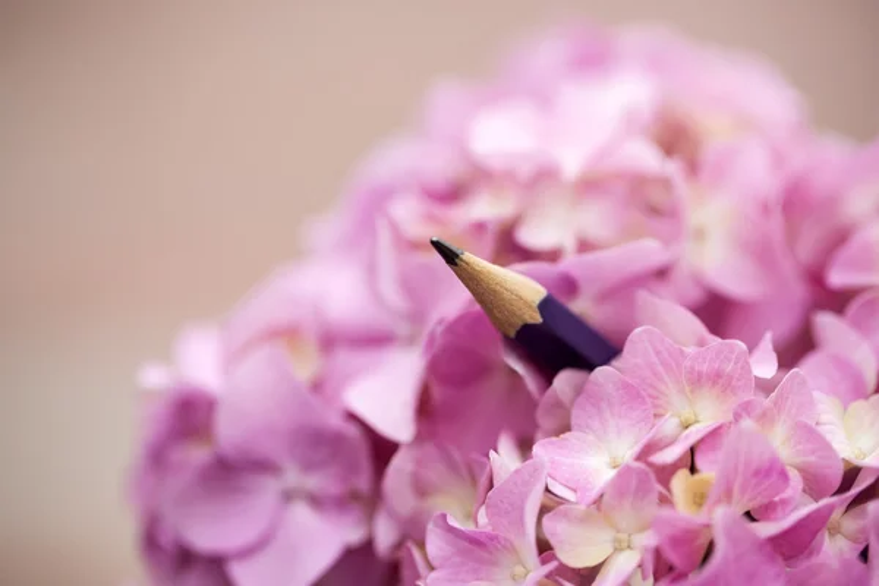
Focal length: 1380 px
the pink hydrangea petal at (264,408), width Roughly 0.8 in.
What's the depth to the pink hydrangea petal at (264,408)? Roughly 9.0 in.
